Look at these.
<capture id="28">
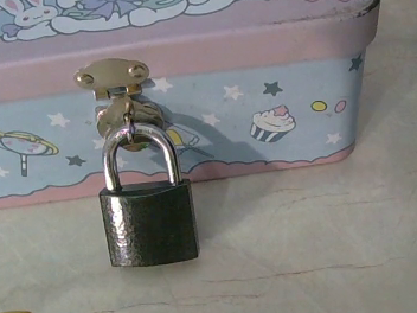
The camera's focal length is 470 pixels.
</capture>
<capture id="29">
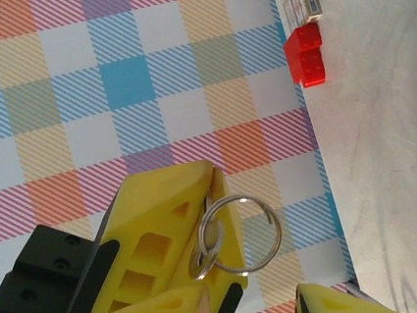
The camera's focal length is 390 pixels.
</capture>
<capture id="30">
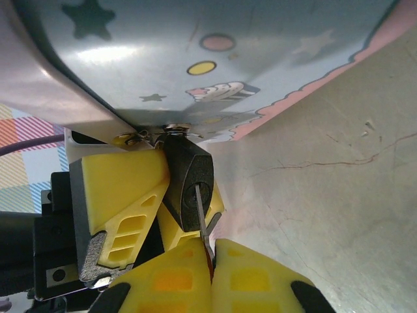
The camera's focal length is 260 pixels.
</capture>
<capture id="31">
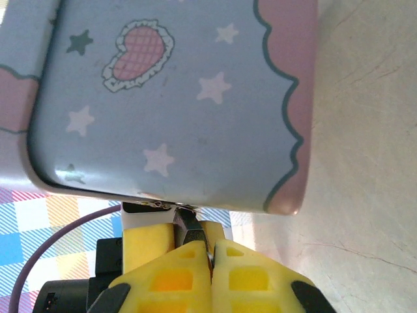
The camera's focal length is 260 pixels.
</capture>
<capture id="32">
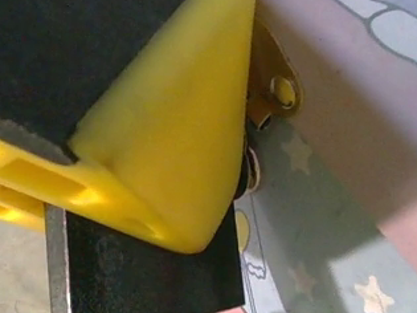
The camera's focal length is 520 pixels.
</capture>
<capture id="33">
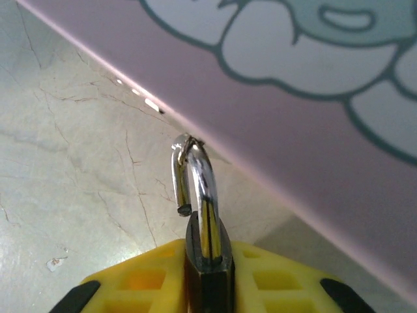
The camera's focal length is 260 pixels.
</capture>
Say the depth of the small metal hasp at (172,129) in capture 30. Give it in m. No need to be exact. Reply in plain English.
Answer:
About 0.10 m.
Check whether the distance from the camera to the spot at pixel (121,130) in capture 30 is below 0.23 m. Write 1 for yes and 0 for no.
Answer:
1
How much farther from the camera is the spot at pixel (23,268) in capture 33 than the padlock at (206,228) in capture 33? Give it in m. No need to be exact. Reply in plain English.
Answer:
It's 0.05 m deeper.
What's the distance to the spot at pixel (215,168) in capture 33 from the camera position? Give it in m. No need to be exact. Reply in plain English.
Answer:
Around 0.11 m.
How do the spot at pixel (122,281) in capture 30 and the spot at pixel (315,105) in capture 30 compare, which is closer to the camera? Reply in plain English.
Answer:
The spot at pixel (122,281) in capture 30 is closer to the camera.
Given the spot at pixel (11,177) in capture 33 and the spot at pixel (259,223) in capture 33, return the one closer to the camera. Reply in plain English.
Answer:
The spot at pixel (259,223) in capture 33 is closer to the camera.
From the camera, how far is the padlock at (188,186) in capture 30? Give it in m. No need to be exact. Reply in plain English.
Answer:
Looks like 0.10 m.
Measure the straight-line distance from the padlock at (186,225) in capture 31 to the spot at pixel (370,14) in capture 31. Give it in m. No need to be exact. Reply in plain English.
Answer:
They're about 0.12 m apart.
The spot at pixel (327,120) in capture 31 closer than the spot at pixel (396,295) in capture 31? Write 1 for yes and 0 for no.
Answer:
0
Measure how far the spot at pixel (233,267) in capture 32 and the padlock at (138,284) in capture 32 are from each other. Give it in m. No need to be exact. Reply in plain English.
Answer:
I'd say 0.02 m.
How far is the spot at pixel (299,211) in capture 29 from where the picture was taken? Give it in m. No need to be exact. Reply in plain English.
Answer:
I'd say 0.73 m.
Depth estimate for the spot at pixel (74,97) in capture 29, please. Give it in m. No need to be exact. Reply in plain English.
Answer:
The depth is 0.73 m.
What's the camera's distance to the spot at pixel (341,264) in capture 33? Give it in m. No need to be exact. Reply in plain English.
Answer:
I'd estimate 0.09 m.
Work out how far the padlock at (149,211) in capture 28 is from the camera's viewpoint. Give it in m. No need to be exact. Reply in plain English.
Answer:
About 0.16 m.
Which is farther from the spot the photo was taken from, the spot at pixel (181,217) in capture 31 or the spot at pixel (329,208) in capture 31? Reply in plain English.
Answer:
The spot at pixel (329,208) in capture 31 is more distant.
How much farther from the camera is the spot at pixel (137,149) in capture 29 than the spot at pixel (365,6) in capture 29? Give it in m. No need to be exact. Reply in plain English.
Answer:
0.33 m more distance.
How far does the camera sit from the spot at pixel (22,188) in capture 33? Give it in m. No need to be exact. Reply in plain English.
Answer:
Looks like 0.13 m.
